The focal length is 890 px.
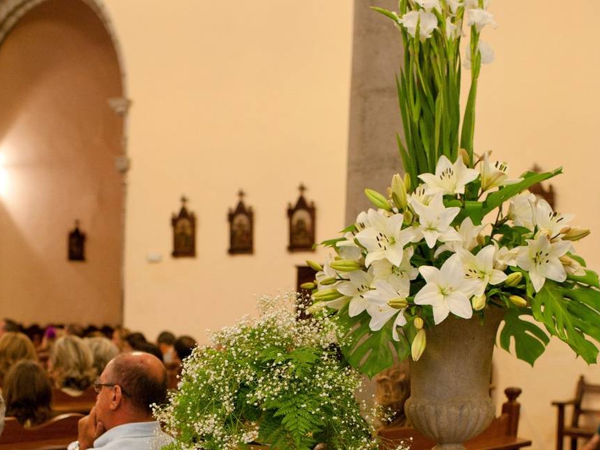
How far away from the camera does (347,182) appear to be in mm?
4527

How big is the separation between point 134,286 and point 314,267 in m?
10.3

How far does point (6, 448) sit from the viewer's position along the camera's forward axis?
4291 millimetres

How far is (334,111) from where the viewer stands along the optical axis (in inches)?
388

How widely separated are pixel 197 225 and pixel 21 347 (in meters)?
4.72

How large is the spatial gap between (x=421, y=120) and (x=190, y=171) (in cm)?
946

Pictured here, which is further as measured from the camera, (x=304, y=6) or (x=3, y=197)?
(x=3, y=197)

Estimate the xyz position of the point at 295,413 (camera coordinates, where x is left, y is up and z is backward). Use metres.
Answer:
(0.01, -0.40, -1.91)

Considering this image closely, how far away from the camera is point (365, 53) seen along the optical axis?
441 cm

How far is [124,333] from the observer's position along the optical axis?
33.5 feet

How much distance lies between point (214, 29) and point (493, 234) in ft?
32.0

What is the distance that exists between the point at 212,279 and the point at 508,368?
4.34 m

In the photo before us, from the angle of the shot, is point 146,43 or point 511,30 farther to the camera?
point 146,43

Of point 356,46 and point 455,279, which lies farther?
point 356,46

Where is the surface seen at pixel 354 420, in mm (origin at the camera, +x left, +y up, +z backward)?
(-122, -441, -2006)

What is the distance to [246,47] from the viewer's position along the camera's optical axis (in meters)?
11.0

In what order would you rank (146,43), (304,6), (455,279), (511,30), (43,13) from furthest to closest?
(43,13), (146,43), (304,6), (511,30), (455,279)

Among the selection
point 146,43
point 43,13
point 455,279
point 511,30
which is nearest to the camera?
point 455,279

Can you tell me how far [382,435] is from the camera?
343 cm

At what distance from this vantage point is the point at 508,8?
27.1ft

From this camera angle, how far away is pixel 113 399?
2716 mm

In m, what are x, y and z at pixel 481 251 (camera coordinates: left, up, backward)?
(-0.39, -0.06, -1.94)

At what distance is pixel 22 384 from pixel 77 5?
11759 millimetres
